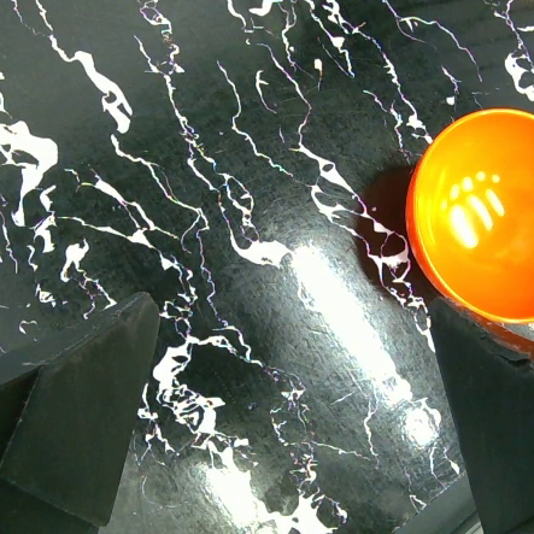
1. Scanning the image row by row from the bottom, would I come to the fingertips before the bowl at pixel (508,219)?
yes
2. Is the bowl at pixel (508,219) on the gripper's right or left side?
right
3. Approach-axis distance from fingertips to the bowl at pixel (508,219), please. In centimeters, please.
11
